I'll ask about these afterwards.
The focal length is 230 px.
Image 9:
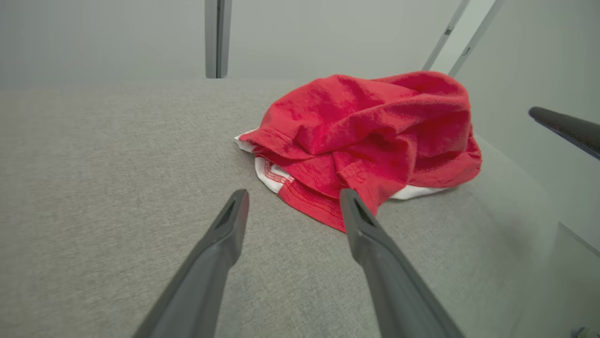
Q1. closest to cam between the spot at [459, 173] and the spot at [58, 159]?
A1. spot at [58, 159]

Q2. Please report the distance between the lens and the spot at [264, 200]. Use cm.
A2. 20.4

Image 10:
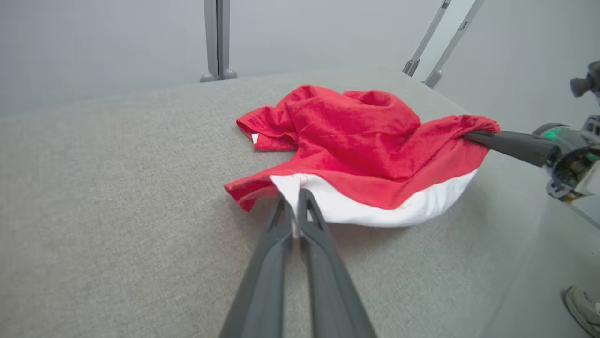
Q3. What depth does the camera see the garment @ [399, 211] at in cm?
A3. 18.1

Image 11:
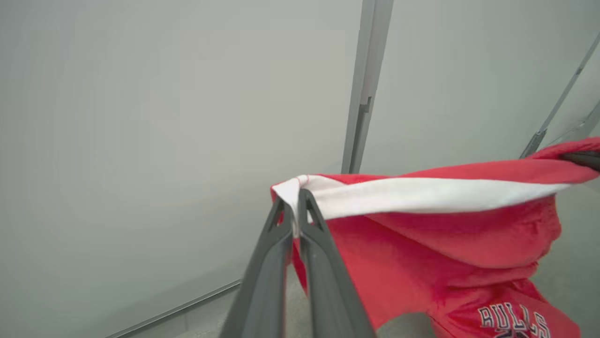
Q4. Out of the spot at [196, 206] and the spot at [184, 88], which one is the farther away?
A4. spot at [196, 206]

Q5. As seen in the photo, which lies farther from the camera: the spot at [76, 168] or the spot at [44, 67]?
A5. spot at [76, 168]

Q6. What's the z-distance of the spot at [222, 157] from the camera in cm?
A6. 39.0

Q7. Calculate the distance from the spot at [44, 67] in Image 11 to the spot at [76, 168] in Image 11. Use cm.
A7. 12.4

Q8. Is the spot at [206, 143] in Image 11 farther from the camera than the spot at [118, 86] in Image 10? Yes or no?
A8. no

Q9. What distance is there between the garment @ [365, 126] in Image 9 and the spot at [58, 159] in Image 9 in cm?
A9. 26.2

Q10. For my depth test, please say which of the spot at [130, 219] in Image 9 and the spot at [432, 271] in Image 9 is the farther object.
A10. spot at [432, 271] in Image 9

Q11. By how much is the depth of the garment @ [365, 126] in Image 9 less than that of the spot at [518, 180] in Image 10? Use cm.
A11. 19.8

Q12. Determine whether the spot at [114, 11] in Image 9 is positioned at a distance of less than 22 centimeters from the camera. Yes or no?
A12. no

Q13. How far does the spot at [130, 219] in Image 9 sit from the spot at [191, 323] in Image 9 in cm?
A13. 14.0

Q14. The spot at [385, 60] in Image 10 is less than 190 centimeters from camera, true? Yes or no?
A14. yes

